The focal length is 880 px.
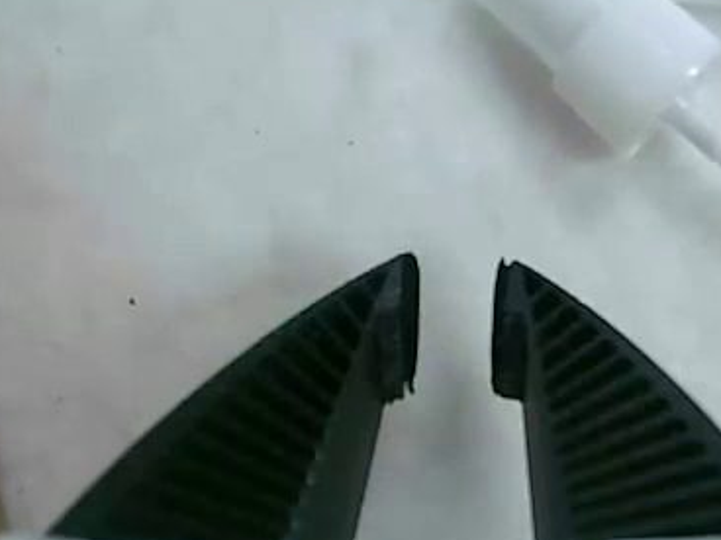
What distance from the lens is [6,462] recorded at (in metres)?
0.161

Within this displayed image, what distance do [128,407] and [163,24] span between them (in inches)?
2.74

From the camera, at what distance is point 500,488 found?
14.3 centimetres

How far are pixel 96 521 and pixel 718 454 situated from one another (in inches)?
2.48

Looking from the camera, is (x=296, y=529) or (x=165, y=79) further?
(x=165, y=79)

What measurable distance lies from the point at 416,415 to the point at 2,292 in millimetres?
77

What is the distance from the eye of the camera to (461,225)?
0.150 meters

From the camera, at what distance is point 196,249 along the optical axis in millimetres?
160

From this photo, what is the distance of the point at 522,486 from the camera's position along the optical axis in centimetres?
14.2

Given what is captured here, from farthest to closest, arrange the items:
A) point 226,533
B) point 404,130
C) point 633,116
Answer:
point 404,130
point 633,116
point 226,533

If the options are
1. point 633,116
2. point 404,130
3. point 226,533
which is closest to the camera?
point 226,533

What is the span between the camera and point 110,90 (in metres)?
0.168

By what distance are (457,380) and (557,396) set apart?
0.041 m

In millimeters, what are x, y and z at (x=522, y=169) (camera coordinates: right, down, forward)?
(28, -17, 149)

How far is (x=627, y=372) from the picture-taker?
0.108 meters

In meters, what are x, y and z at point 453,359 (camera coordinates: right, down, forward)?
(0.015, 0.015, 0.147)

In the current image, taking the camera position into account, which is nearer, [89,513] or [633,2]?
[89,513]

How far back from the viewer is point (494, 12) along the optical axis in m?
0.146

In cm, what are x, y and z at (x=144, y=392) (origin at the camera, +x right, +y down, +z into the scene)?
(-3.6, 2.0, 15.8)

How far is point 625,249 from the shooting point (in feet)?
0.472

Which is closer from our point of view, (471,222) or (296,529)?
(296,529)

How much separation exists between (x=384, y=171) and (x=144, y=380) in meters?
0.054

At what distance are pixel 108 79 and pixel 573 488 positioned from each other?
0.385ft
